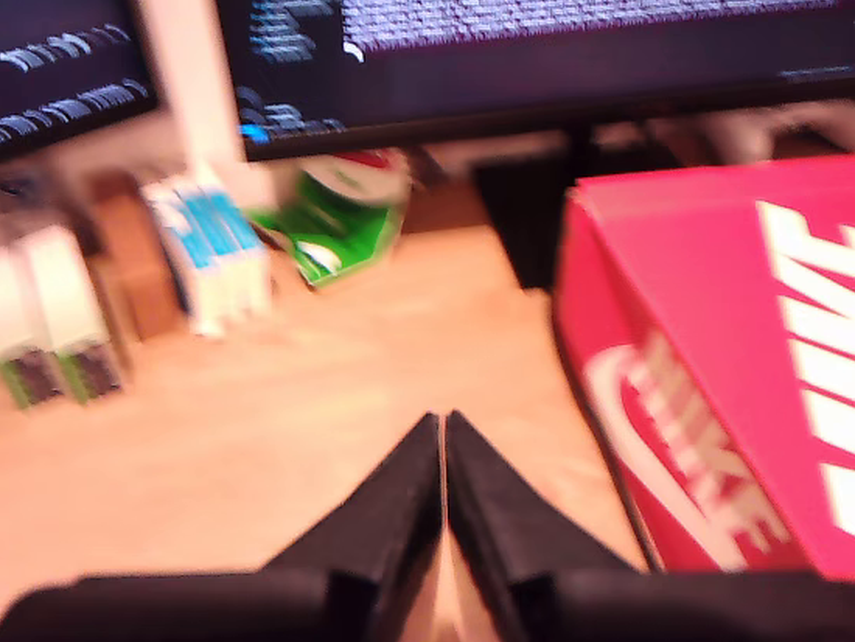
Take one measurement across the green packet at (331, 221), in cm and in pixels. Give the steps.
Actual size ≈ 11.5 cm
Edge pixels: (291, 257), (397, 162)
Apparent size = √((397 − 291)² + (257 − 162)²) = 142 px
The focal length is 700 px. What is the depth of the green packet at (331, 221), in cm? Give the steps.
Distance from the camera = focal length × actual size ÷ apparent size = 700 × 11.5 ÷ 142 = 56.7 cm
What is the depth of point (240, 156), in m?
0.459
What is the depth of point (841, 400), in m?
0.292
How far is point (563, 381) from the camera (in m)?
0.463
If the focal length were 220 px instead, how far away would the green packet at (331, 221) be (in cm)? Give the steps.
Distance from the camera = focal length × actual size ÷ apparent size = 220 × 11.5 ÷ 142 = 17.8 cm
